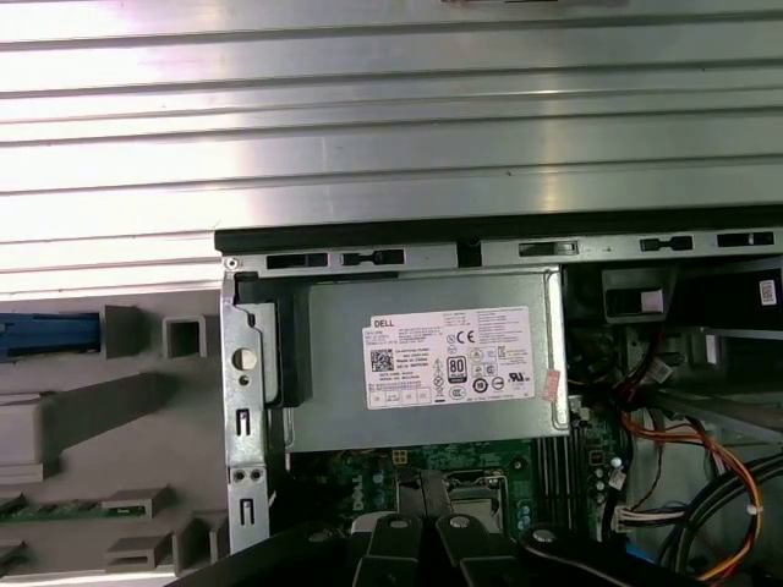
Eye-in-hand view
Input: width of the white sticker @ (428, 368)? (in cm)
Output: 4.3 centimeters
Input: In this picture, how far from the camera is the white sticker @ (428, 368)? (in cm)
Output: 22.2 centimeters
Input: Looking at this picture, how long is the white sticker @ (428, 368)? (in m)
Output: 0.077 meters
